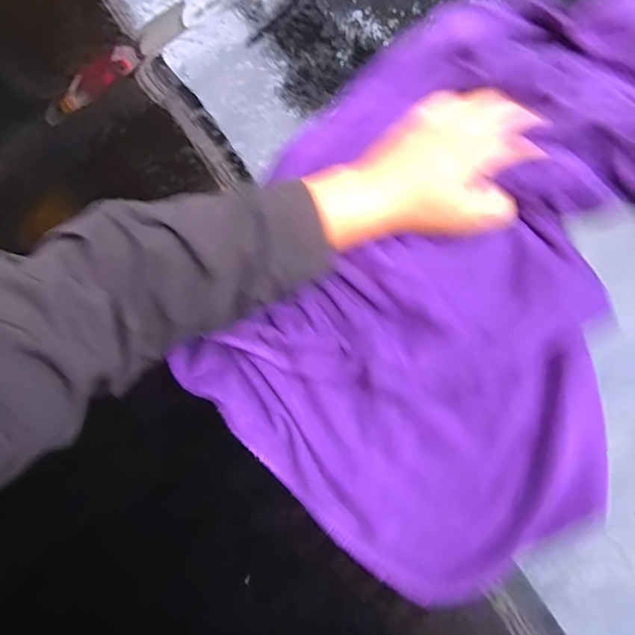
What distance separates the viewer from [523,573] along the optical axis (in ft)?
1.240

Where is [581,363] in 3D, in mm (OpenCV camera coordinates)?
(207, 35, 385)

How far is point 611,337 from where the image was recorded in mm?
398

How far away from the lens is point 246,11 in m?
0.527

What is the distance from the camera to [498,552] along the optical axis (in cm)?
37.9

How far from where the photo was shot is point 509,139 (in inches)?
16.51

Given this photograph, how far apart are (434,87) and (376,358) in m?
0.253

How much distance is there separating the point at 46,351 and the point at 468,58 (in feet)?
1.372

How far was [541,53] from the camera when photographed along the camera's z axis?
428 millimetres

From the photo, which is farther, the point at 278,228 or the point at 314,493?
the point at 314,493

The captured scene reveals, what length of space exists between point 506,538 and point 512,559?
1.6 centimetres

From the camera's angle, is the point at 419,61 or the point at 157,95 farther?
the point at 157,95

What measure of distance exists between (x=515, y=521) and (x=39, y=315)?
35.9 cm

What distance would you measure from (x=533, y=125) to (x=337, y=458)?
0.336 meters

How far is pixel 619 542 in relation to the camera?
0.383 m

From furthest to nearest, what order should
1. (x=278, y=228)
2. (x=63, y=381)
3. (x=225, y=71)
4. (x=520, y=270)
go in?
(x=225, y=71)
(x=520, y=270)
(x=278, y=228)
(x=63, y=381)

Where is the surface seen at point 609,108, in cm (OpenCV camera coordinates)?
(25.1, -18.0, 40.9)

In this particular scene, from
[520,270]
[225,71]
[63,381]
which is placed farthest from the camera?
[225,71]

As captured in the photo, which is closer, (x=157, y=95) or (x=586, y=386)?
(x=586, y=386)

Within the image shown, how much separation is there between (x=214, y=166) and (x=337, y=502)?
0.340 m

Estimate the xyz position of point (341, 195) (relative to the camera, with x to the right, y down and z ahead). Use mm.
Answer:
(19, -101, 391)

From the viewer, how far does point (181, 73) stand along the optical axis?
520mm

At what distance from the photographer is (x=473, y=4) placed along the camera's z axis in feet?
1.413
